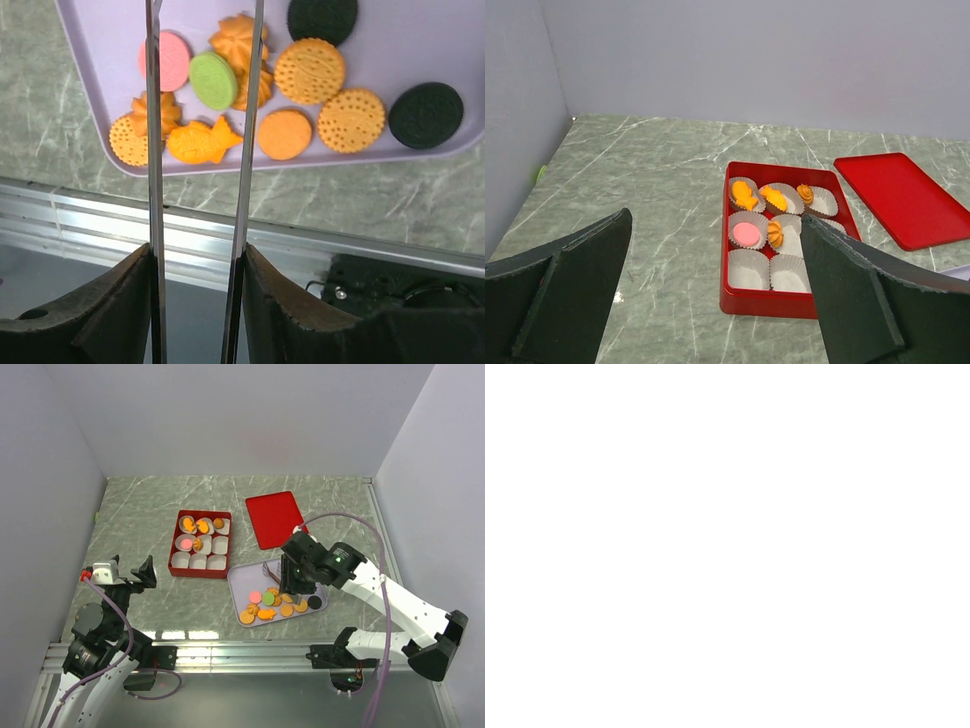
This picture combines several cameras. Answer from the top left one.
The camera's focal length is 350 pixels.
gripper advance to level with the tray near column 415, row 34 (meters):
0.157
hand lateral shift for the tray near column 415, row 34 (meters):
right 0.142
